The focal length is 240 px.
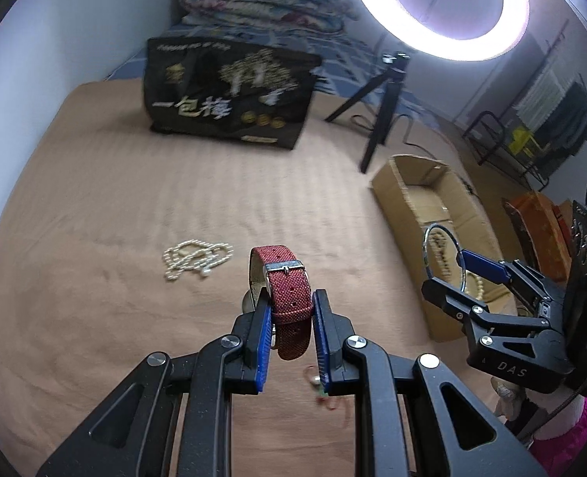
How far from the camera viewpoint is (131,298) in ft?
0.637

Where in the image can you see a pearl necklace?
[195,257]

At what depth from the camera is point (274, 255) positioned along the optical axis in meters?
0.121

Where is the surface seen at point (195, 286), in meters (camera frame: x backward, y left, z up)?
(-0.221, 0.097, -0.048)

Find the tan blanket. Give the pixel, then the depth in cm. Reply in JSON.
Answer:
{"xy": [115, 222], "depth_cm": 22.2}

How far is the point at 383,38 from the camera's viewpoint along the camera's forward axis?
1.082 metres

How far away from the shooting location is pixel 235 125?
0.303m

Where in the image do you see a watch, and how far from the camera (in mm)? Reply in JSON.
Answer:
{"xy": [286, 293], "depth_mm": 107}

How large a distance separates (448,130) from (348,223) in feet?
6.041

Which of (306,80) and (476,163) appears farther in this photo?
(476,163)

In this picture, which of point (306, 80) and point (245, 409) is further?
point (306, 80)

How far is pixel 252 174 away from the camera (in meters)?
0.305

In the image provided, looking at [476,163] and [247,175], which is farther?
[476,163]

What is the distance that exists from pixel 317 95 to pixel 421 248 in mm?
397

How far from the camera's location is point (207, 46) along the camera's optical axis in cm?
21.1

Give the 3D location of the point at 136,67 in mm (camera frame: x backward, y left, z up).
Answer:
(-405, 411, 446)

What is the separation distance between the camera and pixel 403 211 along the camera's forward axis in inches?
11.15

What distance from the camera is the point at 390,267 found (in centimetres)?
29.4

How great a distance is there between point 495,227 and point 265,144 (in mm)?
1441

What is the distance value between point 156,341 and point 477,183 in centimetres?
176.8
